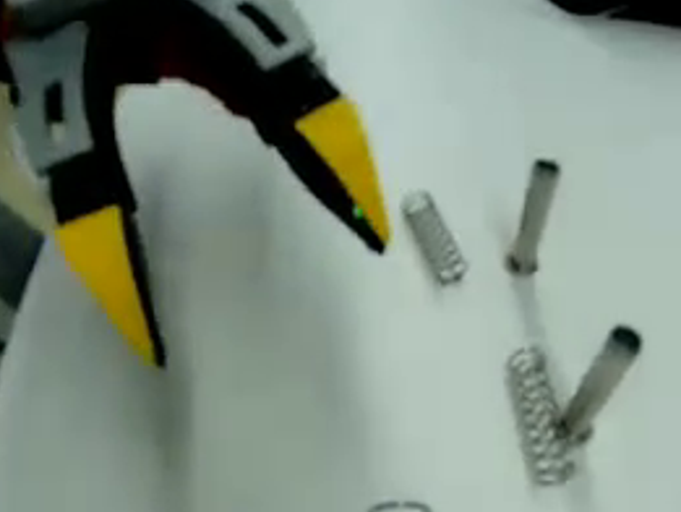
In camera coordinates, point (356, 374) has a depth of 8 in.
Looking through the camera, point (455, 97) is about 14 in away.
The distance between the lens and point (254, 228) is 11 in.
In the real scene, point (455, 97) and point (421, 218) are separated by 5 in, point to point.
Of point (382, 387) and point (225, 293), the one nearer the lens is point (382, 387).
